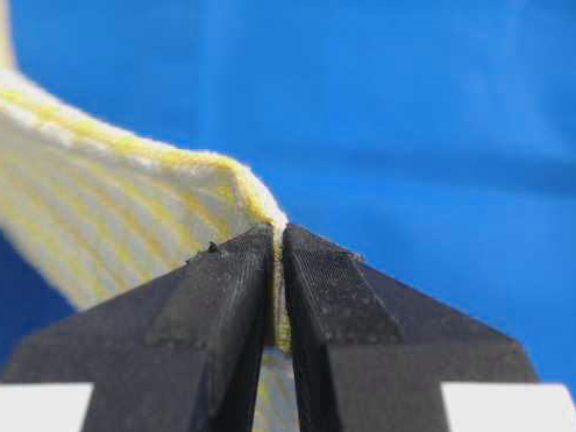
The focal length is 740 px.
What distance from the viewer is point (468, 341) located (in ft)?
0.310

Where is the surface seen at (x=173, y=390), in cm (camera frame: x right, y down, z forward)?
(-1.3, 2.0, 8.6)

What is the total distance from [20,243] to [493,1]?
11.58 inches

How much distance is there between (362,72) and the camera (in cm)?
38.1

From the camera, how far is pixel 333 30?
15.41 inches

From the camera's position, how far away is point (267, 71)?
36.9cm

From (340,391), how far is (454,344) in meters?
0.016

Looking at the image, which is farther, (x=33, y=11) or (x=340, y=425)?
(x=33, y=11)

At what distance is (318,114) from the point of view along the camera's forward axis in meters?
0.362

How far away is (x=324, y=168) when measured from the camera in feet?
1.143

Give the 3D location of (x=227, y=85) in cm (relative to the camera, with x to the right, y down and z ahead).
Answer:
(-2.9, -6.3, 35.9)

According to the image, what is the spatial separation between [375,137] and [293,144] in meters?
0.042

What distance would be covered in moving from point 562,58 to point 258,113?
18.1cm

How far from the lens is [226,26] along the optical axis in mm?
378

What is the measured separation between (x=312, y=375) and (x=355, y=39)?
30.6cm

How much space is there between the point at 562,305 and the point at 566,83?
0.441 feet

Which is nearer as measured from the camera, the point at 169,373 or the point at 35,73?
the point at 169,373

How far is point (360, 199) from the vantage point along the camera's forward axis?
0.344 metres

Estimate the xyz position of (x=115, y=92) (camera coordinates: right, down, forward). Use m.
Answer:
(-0.080, -0.058, 0.344)

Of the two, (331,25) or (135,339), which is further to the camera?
(331,25)

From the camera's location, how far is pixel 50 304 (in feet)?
0.942
